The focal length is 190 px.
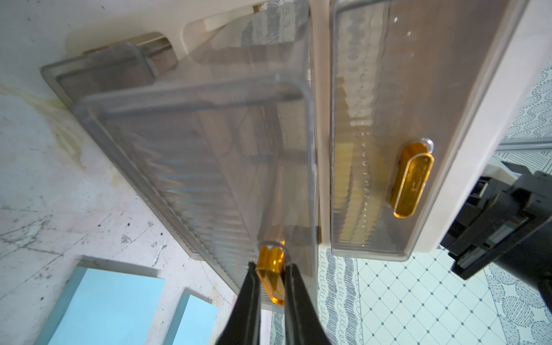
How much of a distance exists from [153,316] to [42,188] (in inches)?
5.76

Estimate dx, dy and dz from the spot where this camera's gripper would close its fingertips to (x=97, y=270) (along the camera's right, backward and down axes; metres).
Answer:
(-0.123, -0.040, 0.017)

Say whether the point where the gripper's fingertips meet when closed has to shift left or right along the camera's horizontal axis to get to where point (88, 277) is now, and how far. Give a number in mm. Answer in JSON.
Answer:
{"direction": "left", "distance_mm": 124}

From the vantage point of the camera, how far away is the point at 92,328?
0.132m

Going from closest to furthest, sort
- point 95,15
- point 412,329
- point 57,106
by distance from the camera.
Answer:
1. point 57,106
2. point 95,15
3. point 412,329

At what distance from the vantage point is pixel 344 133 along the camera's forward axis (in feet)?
0.398

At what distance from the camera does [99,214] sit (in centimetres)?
14.6

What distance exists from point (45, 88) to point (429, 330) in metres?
0.849

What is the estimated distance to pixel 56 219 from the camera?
12.2 cm

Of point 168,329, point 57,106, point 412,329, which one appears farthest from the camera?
point 412,329

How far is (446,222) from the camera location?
14.8 centimetres

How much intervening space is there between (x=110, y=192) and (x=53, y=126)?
0.177 feet

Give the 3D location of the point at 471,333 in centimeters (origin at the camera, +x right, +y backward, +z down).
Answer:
(52.7, -51.0, 41.0)

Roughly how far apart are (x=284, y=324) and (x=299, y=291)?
0.012m

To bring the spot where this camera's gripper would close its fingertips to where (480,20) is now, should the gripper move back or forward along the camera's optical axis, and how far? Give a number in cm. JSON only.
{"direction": "back", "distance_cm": 1.7}

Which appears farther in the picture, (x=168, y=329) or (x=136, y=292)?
(x=168, y=329)

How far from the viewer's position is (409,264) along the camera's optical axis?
60.8 centimetres

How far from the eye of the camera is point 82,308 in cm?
12.6

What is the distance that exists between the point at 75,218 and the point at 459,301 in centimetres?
83.8

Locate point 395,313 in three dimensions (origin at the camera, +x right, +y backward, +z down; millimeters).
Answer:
(363, -568, 402)

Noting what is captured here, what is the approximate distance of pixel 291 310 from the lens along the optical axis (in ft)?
0.216

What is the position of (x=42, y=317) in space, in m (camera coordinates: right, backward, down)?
(-0.137, -0.115, 0.084)

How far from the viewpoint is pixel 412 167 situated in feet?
0.385

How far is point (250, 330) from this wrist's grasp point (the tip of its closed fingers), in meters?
0.037

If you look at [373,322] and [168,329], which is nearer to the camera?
[168,329]

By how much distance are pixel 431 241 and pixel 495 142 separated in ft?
0.297
